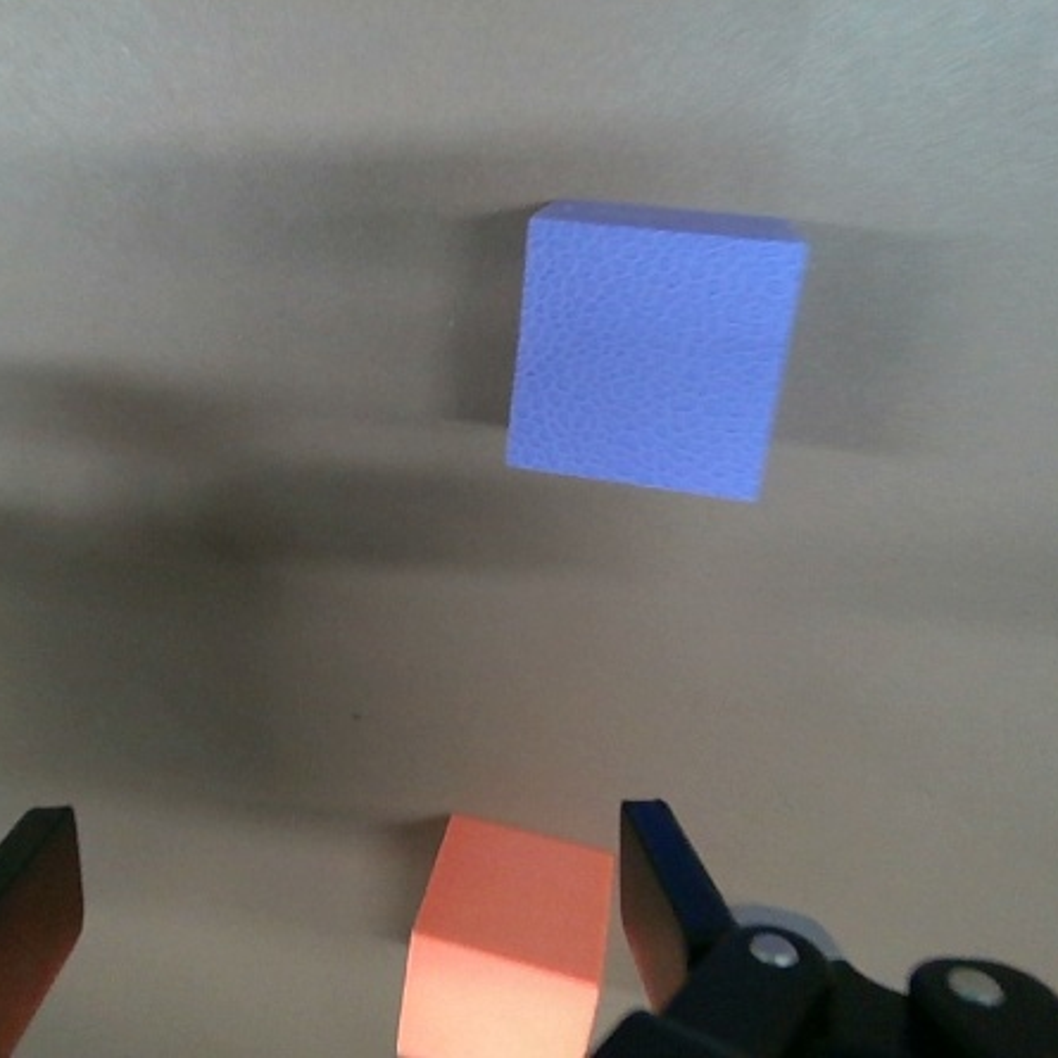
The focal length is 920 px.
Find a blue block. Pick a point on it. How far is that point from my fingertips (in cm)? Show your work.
Where the fingertips would meet: pixel (351, 826), depth ≈ 16.4 cm
Blue block: pixel (657, 310), depth ≈ 20.3 cm
Forward = object depth - fingertip depth = 20.3 - 16.4 = 3.9 cm
Right of the fingertips ≈ 6.5 cm
Down from the fingertips ≈ -10.0 cm
Straight-line distance = √(forward² + right² + down²) = √(3.9² + 6.5² + (-10.0)²) = 12.5 cm
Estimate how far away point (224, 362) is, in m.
0.307
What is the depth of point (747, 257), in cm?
19.5
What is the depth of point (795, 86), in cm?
23.4
